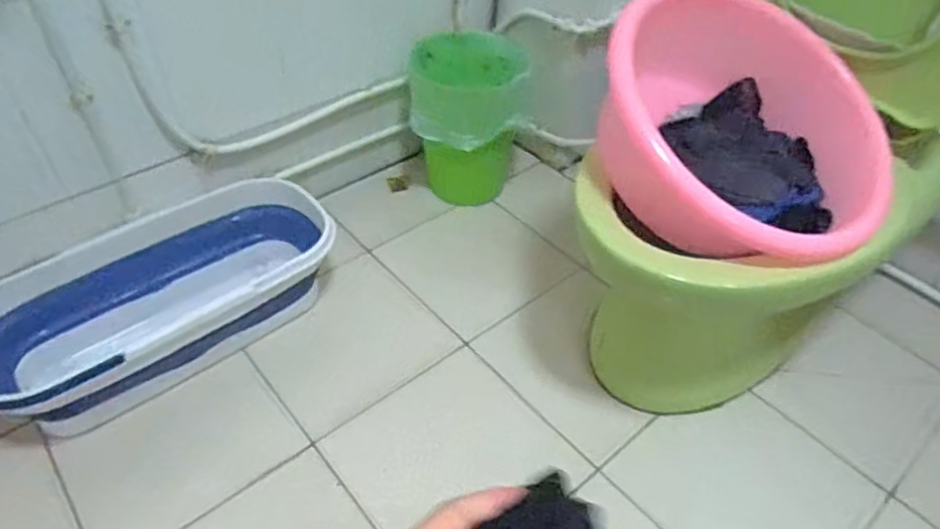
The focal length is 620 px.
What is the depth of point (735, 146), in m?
0.767
